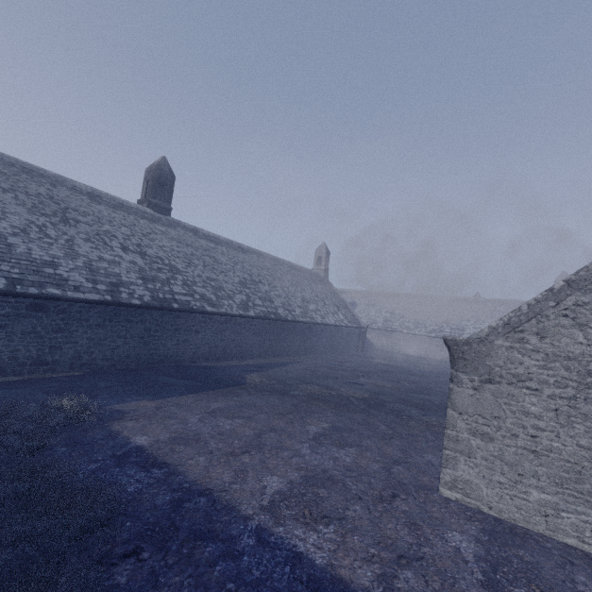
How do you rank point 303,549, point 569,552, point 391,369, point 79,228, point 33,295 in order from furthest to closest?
point 391,369
point 79,228
point 33,295
point 569,552
point 303,549

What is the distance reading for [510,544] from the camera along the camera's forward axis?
5116 millimetres

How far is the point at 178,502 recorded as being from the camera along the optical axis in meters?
5.02

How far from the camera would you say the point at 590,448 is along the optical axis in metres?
5.32

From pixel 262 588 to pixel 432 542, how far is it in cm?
292

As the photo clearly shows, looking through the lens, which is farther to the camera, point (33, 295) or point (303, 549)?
point (33, 295)

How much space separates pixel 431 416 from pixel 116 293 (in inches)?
558

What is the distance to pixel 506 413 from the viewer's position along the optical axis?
19.6ft

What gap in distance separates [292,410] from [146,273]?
1024 cm

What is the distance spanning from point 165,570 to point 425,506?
4694 mm

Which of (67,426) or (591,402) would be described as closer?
(591,402)

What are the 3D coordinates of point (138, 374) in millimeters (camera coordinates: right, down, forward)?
(-6645, 3309, 12666)

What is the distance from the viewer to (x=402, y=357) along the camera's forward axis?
3564cm

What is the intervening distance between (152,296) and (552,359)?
14.7 m

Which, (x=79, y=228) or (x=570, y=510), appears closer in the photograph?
(x=570, y=510)

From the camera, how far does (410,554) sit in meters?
4.57

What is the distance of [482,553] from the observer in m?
4.80

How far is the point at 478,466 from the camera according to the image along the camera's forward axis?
20.0 feet

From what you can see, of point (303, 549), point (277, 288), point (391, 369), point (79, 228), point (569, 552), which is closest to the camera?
point (303, 549)

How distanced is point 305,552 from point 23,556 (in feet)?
11.4

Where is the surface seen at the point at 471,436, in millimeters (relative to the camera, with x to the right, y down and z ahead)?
(3586, 2880, 6209)

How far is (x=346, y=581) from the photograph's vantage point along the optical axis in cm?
395

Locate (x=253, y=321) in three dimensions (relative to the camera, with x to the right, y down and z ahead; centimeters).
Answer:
(-284, 171, 2009)
